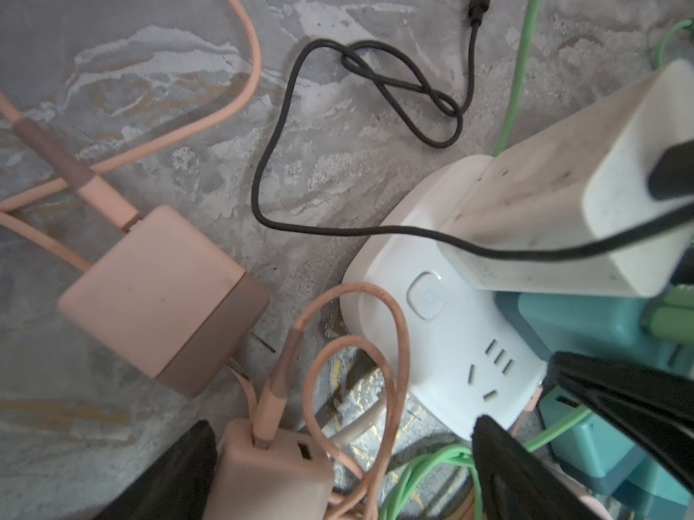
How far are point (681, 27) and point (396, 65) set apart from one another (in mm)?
215

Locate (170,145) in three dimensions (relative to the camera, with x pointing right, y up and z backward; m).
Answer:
(-0.071, 0.043, -0.117)

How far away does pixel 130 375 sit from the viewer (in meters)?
0.112

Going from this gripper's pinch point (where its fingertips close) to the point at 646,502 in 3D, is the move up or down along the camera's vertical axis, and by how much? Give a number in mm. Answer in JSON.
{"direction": "down", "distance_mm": 75}

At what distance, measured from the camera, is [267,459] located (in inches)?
3.79

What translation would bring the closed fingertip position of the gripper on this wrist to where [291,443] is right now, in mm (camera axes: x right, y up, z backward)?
(-20, -13, -16)

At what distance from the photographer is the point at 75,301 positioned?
8.1 cm

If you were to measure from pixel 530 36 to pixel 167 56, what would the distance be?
0.634ft

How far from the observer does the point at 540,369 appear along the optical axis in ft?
0.431

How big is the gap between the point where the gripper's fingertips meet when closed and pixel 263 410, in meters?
0.028

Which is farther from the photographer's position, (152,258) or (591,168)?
(152,258)

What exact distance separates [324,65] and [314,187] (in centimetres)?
5.3

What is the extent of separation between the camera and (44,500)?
103mm

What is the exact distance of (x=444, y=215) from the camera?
117 millimetres

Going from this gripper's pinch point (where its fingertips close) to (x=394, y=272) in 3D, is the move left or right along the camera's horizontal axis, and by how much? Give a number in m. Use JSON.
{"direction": "right", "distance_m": 0.019}

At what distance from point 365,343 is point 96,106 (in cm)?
13.1

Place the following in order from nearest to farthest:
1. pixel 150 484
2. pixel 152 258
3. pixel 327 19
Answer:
pixel 150 484 < pixel 152 258 < pixel 327 19

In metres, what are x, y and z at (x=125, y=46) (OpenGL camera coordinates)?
(-0.085, 0.077, -0.112)

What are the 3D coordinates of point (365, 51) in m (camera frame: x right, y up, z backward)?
(0.009, 0.094, -0.143)

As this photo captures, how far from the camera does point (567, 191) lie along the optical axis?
0.069 m

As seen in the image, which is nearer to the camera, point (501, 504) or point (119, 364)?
point (501, 504)

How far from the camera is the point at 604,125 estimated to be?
7.6cm

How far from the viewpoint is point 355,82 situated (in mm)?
140

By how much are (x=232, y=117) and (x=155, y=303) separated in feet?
0.257

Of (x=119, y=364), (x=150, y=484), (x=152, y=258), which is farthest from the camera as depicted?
(x=119, y=364)

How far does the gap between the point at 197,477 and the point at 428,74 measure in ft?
0.603

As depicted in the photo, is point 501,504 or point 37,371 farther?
point 37,371
